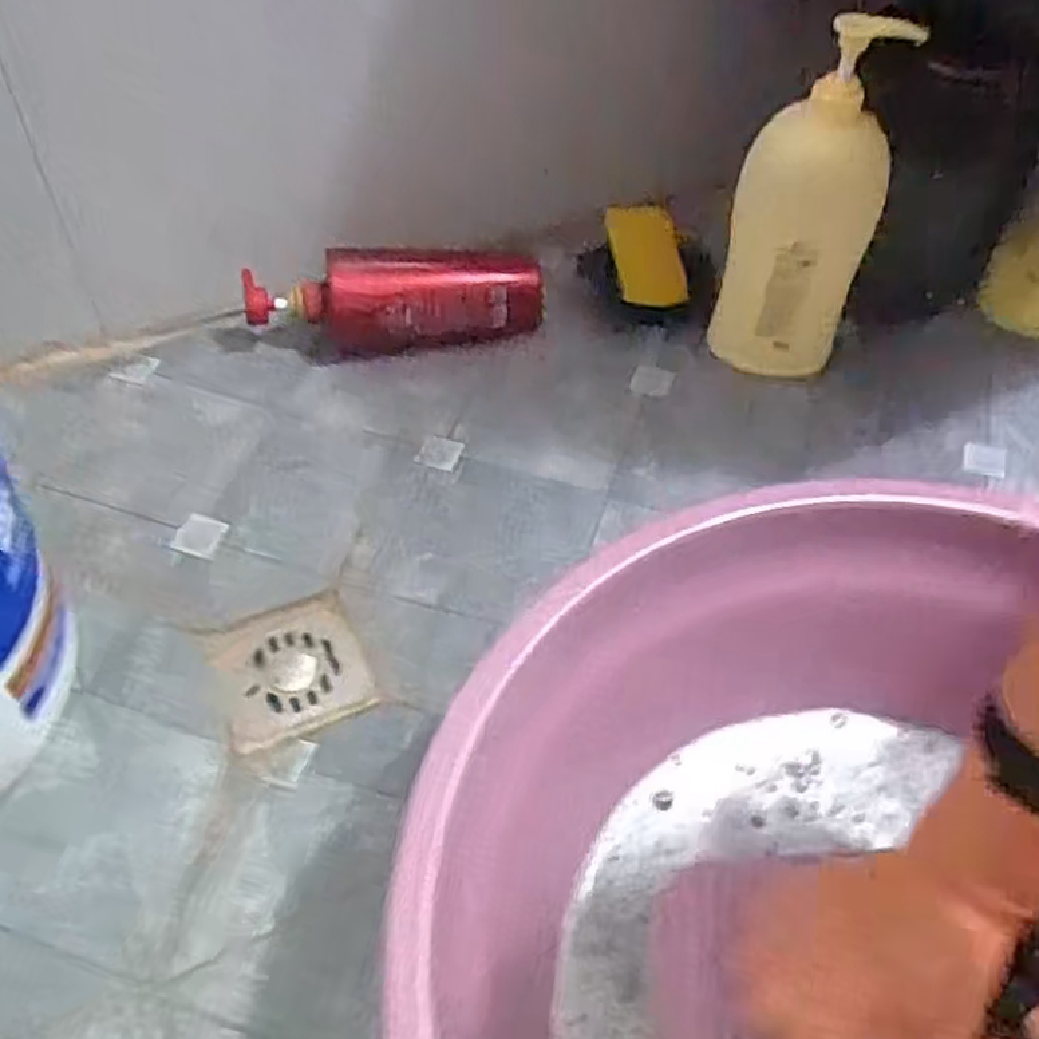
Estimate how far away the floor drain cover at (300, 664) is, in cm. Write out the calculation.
Endpoints: (220, 698), (362, 647)
True size ≈ 10.3 cm
Size in pixels = sqrt((362 - 220)^2 + (698 - 647)^2) = 151 px
Focal length ≈ 940 px
Depth = focal length * true size / size in pixels = 940 * 10.3 / 151 = 64.1 cm
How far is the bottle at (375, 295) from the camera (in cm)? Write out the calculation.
Endpoints: (244, 300), (543, 300)
True size ≈ 26.1 cm
Size in pixels = 543 - 244 = 299 px
Depth = focal length * true size / size in pixels = 940 * 26.1 / 299 = 82.1 cm
